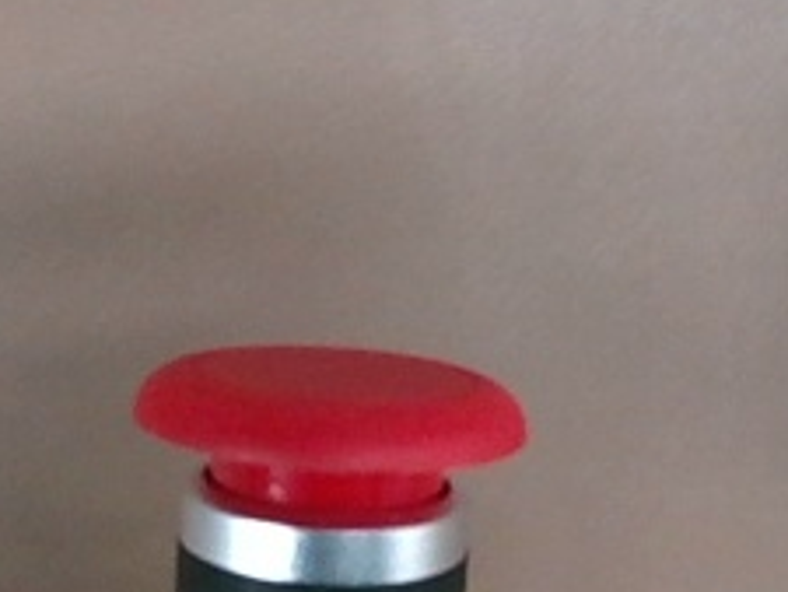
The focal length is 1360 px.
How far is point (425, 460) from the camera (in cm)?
12.7
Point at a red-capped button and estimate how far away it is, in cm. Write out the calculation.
Location: (323, 436)
Edge pixels: (159, 436), (523, 436)
Span in the image = 523 - 159 = 364 px
Actual span: about 3.6 cm
Depth = focal length * actual span / span in the image = 1360 * 3.6 / 364 = 13.5 cm
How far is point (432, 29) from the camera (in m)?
0.28
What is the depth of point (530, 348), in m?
0.30
